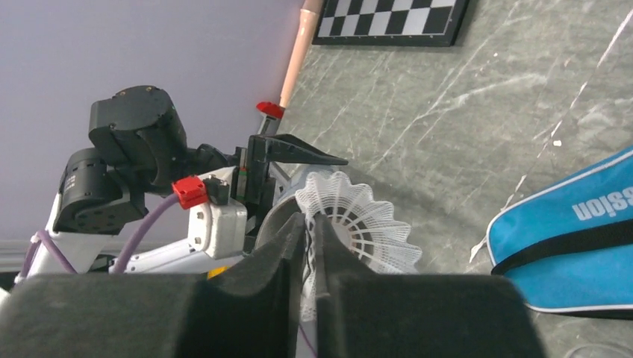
With only the camera's flash as light, would the black strap at (612,235) receive more flash light than the white shuttlecock at (375,235)? Format: JSON
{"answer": "no"}
After a horizontal flip of the picture, would the white shuttlecock at (375,235) sit further to the left or right than the black strap at (612,235)? Format: JSON
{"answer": "right"}
With the gripper at the image centre, which of its sides is more likely to bump the black strap at (612,235), left or right? Format: JSON
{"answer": "right"}
If I tell someone to run a cable straight from the camera to one object, which needs more cable, the white shuttlecock at (375,235) or the black strap at (612,235)? Format: JSON
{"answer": "the black strap"}
